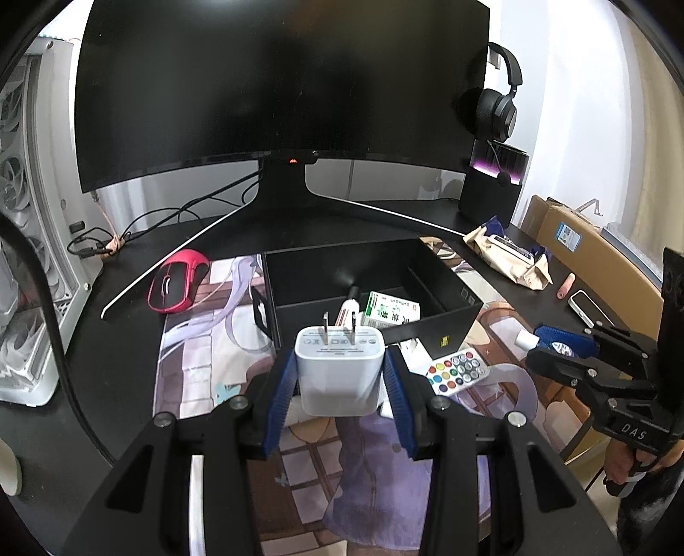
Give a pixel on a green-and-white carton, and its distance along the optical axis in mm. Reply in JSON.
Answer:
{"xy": [391, 309], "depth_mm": 264}

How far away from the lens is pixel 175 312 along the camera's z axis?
0.260 metres

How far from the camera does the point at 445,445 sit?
0.190 feet

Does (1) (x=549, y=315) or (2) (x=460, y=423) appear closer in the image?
(2) (x=460, y=423)

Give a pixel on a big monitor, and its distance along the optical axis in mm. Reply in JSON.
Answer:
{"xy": [282, 90], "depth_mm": 243}

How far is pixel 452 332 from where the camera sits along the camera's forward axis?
21.5 cm

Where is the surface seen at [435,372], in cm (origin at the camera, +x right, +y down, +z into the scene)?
(8.9, 8.2, 22.3)

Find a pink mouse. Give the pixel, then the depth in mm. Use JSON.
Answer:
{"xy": [178, 285], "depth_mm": 259}

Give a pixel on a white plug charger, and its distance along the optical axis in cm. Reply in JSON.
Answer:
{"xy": [339, 377], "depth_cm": 11.5}

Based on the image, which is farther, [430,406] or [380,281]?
[380,281]

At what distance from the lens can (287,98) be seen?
0.251m

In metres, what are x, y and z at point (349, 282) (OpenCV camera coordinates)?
(0.011, -0.003, 0.296)

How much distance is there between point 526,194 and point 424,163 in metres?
0.416

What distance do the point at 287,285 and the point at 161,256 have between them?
25.6 cm

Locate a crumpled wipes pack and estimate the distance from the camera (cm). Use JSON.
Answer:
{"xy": [509, 257], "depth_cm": 37.8}

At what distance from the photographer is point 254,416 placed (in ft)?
0.240

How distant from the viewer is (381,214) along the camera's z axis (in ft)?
1.572

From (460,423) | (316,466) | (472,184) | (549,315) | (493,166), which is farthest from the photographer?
(472,184)

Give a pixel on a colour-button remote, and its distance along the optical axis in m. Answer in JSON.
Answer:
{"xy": [458, 370], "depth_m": 0.225}

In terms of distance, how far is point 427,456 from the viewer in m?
0.065

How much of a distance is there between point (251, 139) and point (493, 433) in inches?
13.40

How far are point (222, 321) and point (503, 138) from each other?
0.497 m

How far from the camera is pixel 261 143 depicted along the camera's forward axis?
10.90 inches
